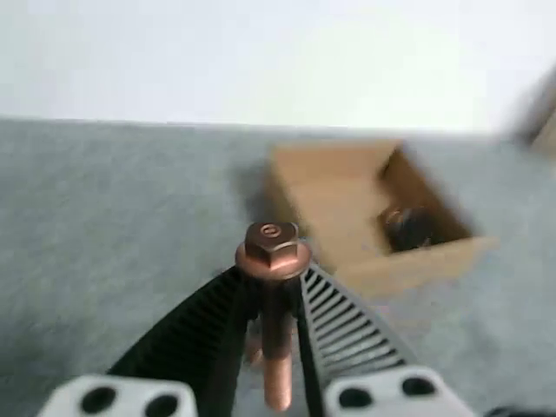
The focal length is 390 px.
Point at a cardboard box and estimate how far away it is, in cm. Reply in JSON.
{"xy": [331, 188], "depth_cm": 43.1}
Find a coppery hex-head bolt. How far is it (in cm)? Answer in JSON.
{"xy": [273, 256], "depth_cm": 10.1}
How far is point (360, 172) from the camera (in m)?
0.440
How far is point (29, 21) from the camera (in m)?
0.359
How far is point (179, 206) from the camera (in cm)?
37.1
